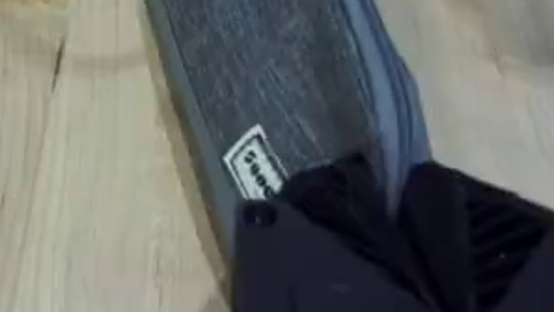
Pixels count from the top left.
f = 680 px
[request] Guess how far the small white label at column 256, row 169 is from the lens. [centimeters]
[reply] 23.0 cm
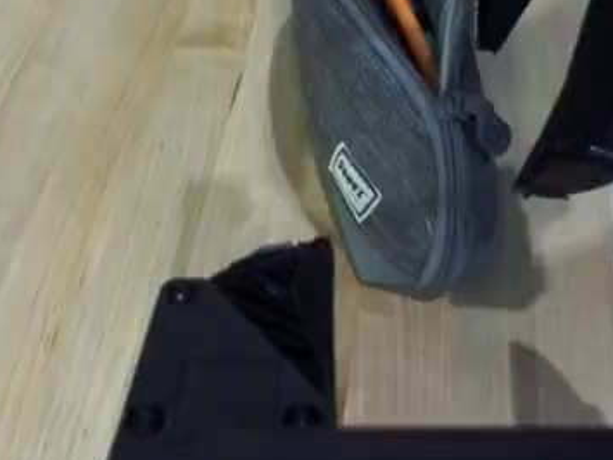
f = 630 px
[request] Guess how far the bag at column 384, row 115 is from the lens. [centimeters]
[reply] 28.6 cm
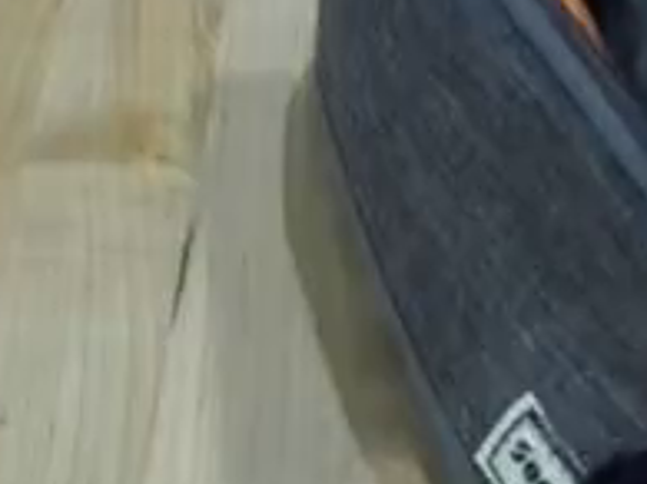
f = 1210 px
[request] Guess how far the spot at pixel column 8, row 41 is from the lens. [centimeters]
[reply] 36.1 cm
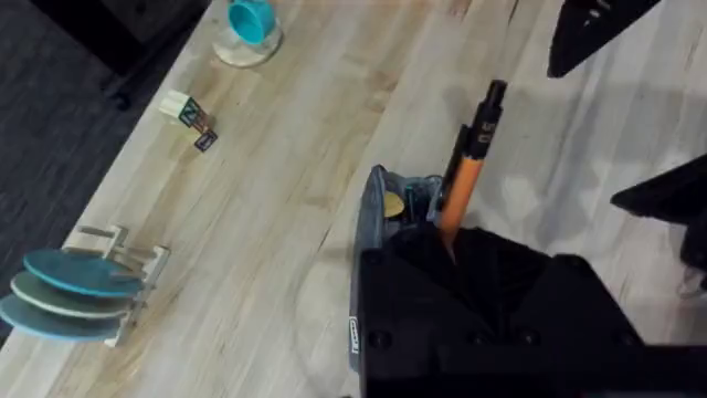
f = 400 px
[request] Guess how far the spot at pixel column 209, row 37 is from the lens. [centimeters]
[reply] 59.2 cm
